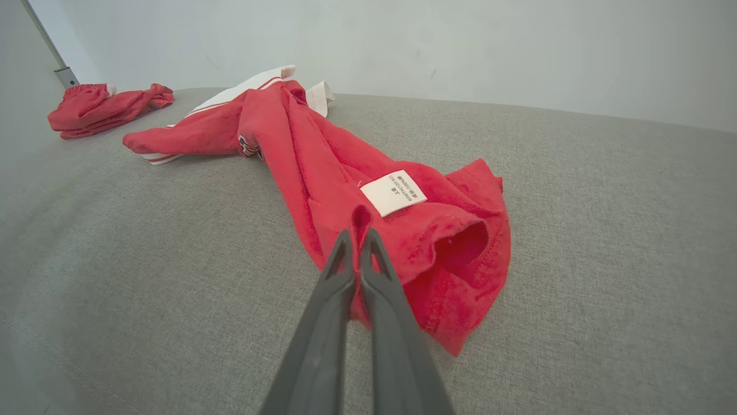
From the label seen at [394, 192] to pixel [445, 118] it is 0.226 m.
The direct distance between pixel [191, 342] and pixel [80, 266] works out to 0.141 m.
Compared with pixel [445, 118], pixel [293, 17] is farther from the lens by 0.262 m.
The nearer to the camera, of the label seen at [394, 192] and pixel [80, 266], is the label seen at [394, 192].
